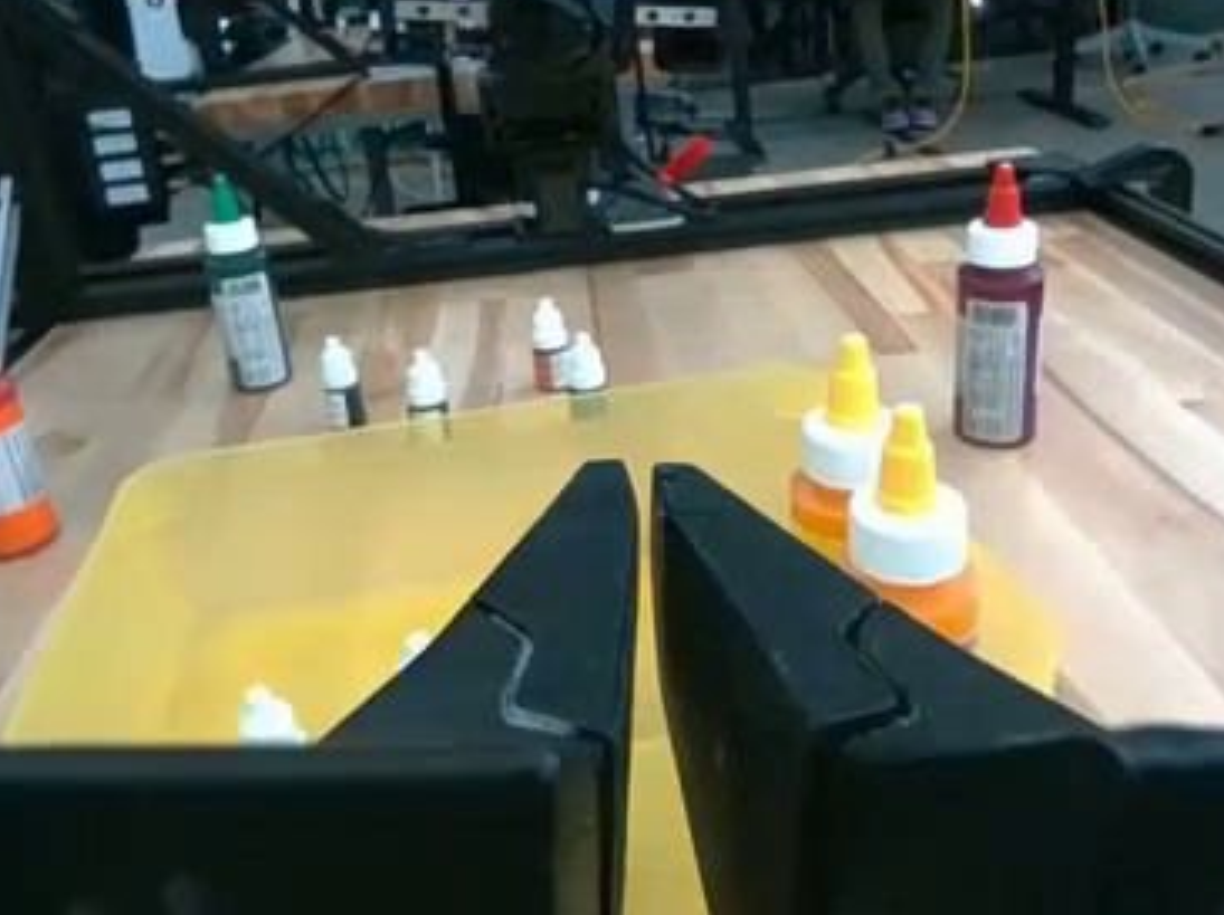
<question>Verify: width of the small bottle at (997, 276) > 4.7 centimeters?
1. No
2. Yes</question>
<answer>1</answer>
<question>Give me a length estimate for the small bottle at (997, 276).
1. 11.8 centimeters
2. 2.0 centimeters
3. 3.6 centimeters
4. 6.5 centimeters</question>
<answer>1</answer>
